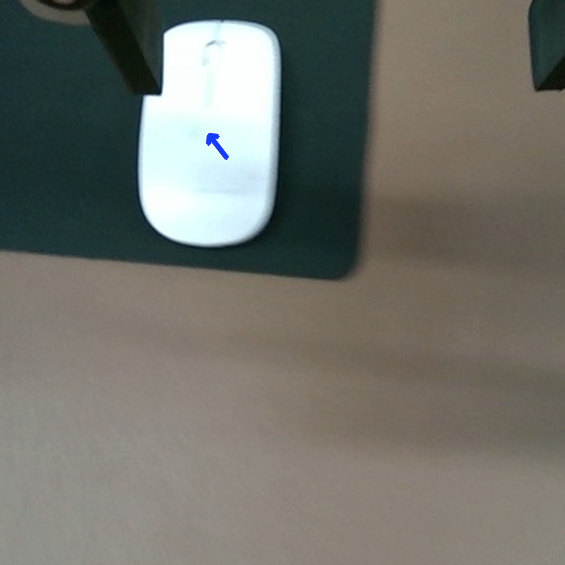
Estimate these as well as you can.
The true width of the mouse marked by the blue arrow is 6.3 centimeters.
